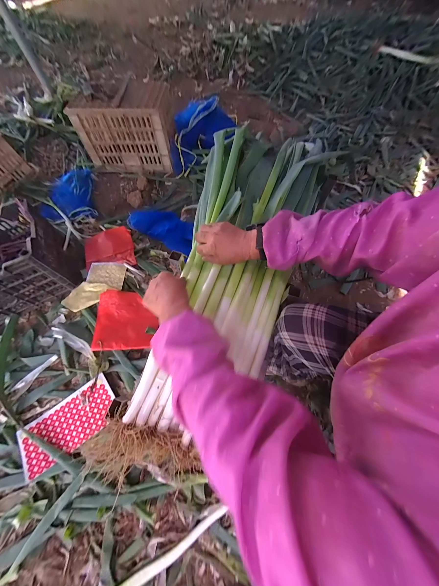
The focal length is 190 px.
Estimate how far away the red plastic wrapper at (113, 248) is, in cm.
92.0
